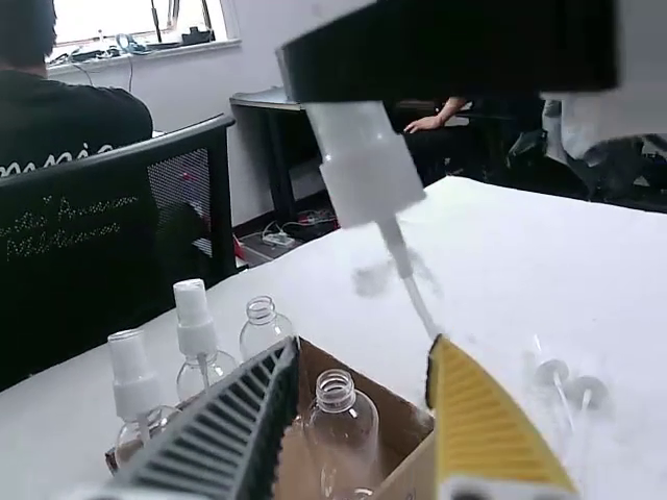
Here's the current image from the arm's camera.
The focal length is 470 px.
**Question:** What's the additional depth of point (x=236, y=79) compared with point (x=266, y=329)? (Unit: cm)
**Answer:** about 219.7 centimeters

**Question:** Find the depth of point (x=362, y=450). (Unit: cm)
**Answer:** about 24.4 centimeters

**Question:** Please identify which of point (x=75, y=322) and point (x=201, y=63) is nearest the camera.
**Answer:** point (x=75, y=322)

